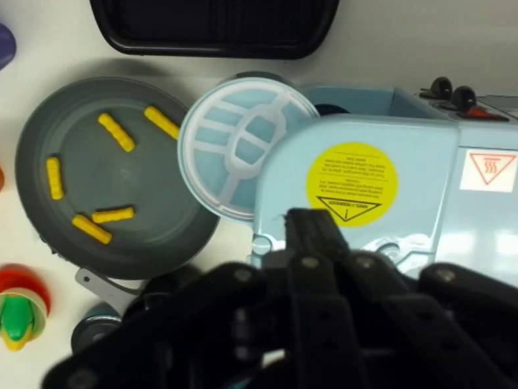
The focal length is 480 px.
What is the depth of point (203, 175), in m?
0.395
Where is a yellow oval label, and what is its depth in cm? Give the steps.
Position in the image: (351, 178)
Edges: (317, 158), (388, 208)
Size in pixels = √((388 − 317)² + (208 − 158)²) = 87 px
Physical size ≈ 6.5 cm
Distance = focal length × physical size ÷ size in pixels = 480 × 6.5 ÷ 87 = 35.9 cm
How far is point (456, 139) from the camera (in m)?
0.337
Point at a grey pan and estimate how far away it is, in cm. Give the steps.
Position in the image: (113, 178)
Edges: (82, 81), (138, 278)
Size in pixels = √((138 − 82)² + (278 − 81)²) = 205 px
Physical size ≈ 25.2 cm
Distance = focal length × physical size ÷ size in pixels = 480 × 25.2 ÷ 205 = 59.0 cm
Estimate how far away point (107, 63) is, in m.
0.558
